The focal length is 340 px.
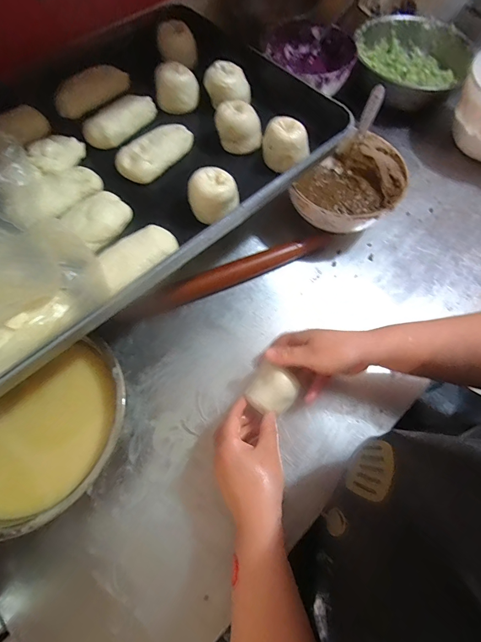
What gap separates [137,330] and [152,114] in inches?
12.40

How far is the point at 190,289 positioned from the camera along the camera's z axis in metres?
0.505

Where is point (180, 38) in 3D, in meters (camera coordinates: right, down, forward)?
(-0.092, -0.436, 0.529)

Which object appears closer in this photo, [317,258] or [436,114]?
[317,258]

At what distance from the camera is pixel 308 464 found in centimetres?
41.5

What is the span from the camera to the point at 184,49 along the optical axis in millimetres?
536

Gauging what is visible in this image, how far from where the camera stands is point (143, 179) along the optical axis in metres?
0.449

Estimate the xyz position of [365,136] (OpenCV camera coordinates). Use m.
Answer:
(0.196, -0.289, 0.533)

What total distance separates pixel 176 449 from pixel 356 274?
367 millimetres

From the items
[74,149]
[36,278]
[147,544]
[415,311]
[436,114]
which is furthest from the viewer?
[436,114]

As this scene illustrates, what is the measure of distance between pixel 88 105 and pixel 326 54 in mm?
483

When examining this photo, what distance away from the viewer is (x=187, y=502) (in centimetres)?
39.8

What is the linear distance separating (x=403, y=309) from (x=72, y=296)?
45.7 centimetres

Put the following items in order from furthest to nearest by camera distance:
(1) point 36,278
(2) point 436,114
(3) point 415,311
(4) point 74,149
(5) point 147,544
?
(2) point 436,114, (3) point 415,311, (4) point 74,149, (5) point 147,544, (1) point 36,278

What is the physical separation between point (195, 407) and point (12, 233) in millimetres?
287

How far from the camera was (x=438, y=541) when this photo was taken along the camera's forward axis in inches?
8.91

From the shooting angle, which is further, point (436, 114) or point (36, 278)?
point (436, 114)

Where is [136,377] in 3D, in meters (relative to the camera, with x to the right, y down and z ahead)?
(-0.138, 0.075, 0.460)

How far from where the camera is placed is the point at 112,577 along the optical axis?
0.372 metres

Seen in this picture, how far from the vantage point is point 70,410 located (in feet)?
1.342

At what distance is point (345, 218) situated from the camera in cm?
46.8

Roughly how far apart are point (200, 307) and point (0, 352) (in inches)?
9.56
